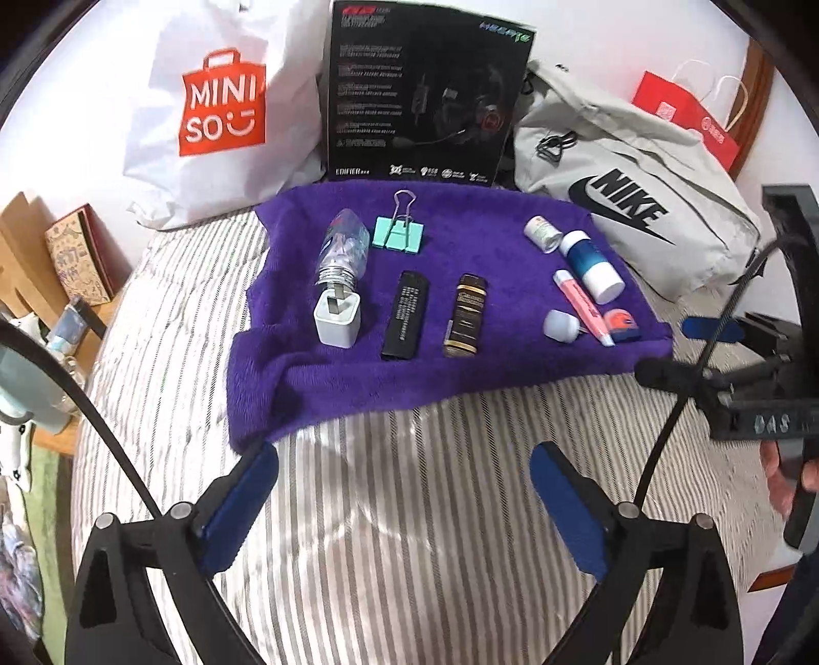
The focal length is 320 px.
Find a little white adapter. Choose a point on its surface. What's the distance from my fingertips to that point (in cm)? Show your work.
Where the fingertips would meet: at (404, 436), depth: about 13.1 cm
Little white adapter: at (337, 312), depth: about 19.3 cm
Ahead = object depth - fingertip depth = 19.3 - 13.1 = 6.2 cm
Right of the fingertips: about -4.2 cm
Down from the fingertips: about -6.1 cm
Straight-line distance = sqrt(ahead^2 + right^2 + down^2) = sqrt(6.2^2 + (-4.2)^2 + (-6.1)^2) = 9.7 cm
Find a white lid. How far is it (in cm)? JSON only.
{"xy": [561, 326], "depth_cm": 22.1}
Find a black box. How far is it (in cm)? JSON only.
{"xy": [393, 95], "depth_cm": 24.7}
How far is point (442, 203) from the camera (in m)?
0.293
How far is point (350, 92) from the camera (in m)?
0.237
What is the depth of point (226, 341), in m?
0.211
